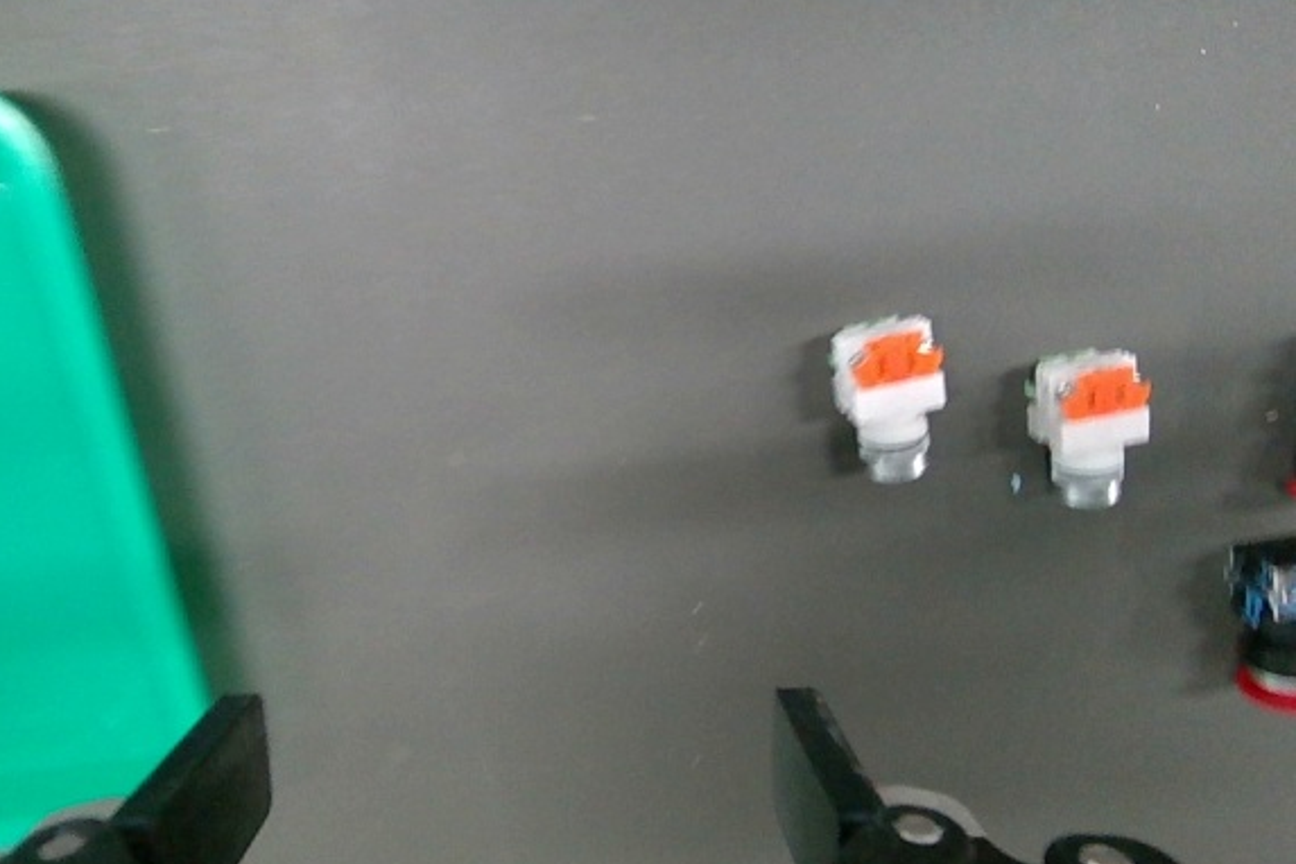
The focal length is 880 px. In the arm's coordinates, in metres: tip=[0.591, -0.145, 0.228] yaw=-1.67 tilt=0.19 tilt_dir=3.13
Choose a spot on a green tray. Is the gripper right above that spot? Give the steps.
Green tray: pixel (26, 679)
Where the gripper would land: (546, 421)
Gap right in the image ≈ -0.251 m
Gap up in the image ≈ -0.123 m
Image right, in the arm's axes = (cos(yaw), sin(yaw)) = (cos(-1.67), sin(-1.67)) = (-0.099, -0.995)
Image up, in the arm's axes = (-sin(yaw), cos(yaw)) = (0.995, -0.099)
Move = gap right · image right + gap up · image up = -0.251 · (-0.099, -0.995) + (-0.123) · (0.995, -0.099) = (-0.098, 0.262) m
Goal = tip + move = (0.591, -0.145) + (-0.098, 0.262) = (0.493, 0.117) m
Length of the move = √((-0.098)² + 0.262²) = 0.280 m
Lined up (within 0.02 m)? 0.280 ≥ 0.02, so no
